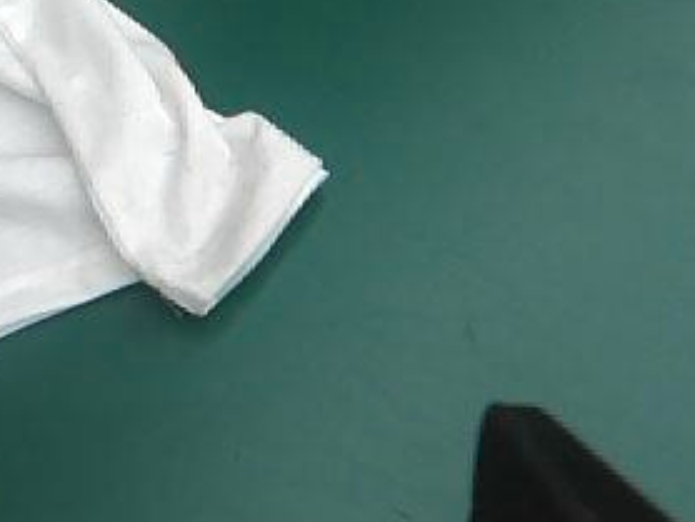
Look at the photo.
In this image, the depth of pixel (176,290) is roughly 421 mm.
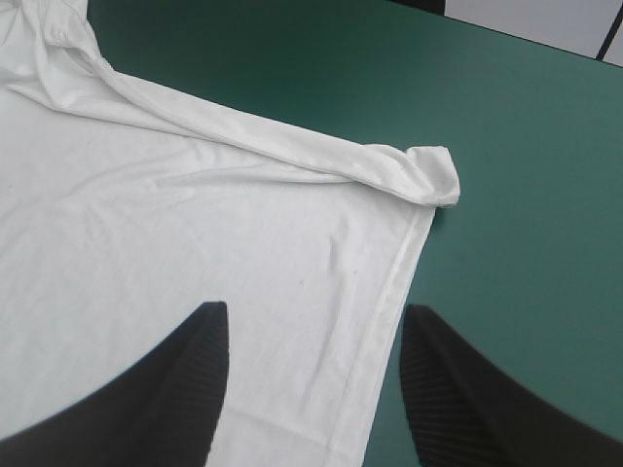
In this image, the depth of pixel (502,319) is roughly 411 mm.
